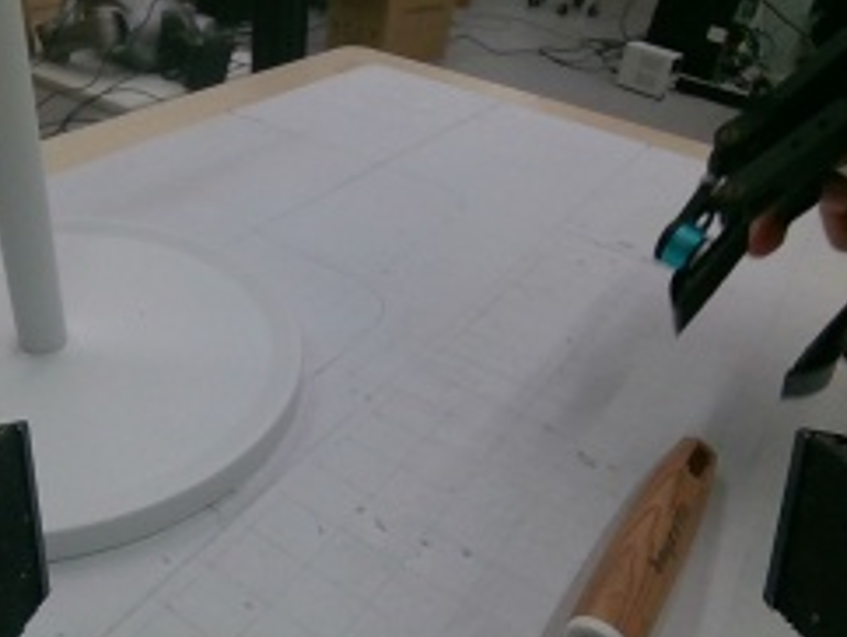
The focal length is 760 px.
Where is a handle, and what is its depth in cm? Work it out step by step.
Pixel: (645, 554)
Edges: (617, 532), (679, 563)
Apparent size = √((679 − 617)² + (563 − 532)²) = 69 px
Actual size ≈ 2.1 cm
Depth = focal length × actual size / apparent size = 760 × 2.1 / 69 = 23.1 cm
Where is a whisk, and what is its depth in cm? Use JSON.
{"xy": [624, 596], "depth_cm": 21.7}
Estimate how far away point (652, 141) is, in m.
0.631
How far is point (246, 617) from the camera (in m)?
0.228
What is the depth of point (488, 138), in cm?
56.3
